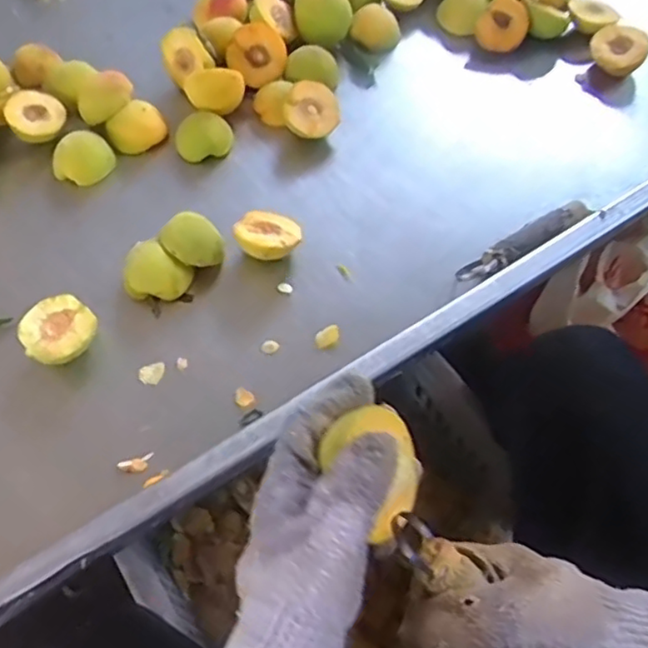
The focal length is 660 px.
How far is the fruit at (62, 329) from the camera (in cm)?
55.2
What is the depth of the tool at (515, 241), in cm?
58.5
